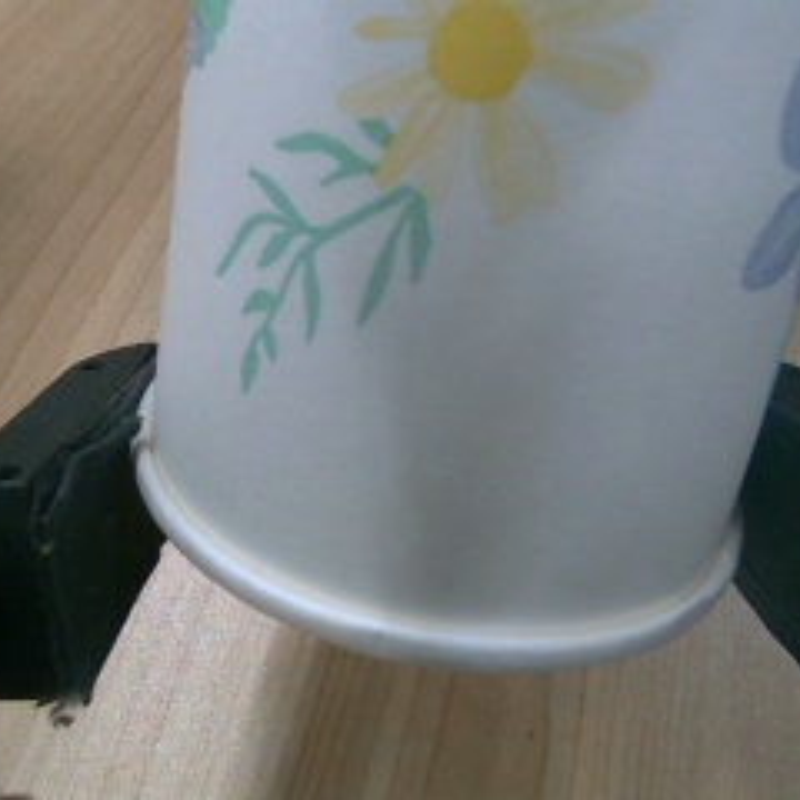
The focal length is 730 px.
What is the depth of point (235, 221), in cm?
6.1
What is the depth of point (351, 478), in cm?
6.2
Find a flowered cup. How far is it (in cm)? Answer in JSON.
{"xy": [481, 335], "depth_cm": 5.7}
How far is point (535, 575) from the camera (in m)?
0.064
